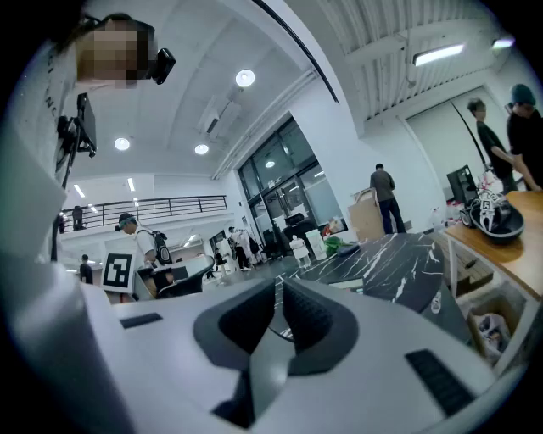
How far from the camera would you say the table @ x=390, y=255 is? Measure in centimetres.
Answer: 39.8 centimetres
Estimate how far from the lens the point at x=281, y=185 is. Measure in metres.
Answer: 4.390 metres
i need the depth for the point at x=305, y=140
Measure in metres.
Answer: 3.616 metres
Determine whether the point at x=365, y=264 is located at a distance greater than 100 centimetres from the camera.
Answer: no
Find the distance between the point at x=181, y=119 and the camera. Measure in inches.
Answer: 123.6 inches
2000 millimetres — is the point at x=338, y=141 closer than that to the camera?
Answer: no
